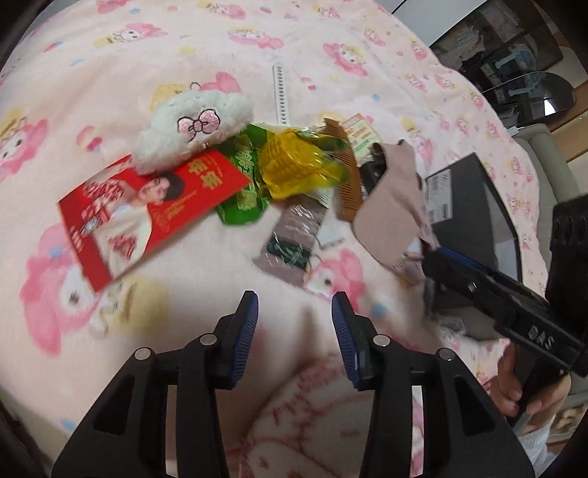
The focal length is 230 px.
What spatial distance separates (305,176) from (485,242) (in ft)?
0.739

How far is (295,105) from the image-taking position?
230mm

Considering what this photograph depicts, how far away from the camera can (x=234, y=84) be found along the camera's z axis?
18.4cm

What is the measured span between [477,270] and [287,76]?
0.279 meters

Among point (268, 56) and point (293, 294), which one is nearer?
point (293, 294)

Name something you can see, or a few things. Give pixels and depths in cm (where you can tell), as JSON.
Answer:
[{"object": "yellow packet", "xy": [294, 165], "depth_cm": 17.1}, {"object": "pink blanket", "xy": [110, 73]}, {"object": "plush", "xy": [192, 129], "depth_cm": 13.8}, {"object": "red card", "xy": [146, 213], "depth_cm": 12.8}]

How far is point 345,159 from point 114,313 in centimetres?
25.4

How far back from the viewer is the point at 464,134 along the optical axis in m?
0.546

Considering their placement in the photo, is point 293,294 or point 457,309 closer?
point 293,294

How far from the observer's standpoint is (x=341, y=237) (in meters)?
0.211

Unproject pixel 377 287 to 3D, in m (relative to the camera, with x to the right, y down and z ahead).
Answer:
(0.085, 0.046, 0.211)

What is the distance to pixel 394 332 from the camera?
20.5 cm

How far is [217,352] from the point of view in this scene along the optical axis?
7.3 centimetres

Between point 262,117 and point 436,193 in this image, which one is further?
point 436,193

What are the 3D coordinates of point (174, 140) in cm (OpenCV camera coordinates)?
(-8.2, -7.0, 13.2)

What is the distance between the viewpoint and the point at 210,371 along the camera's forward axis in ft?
0.213

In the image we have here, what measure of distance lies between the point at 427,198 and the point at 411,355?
0.323 m

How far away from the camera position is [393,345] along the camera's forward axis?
0.239ft
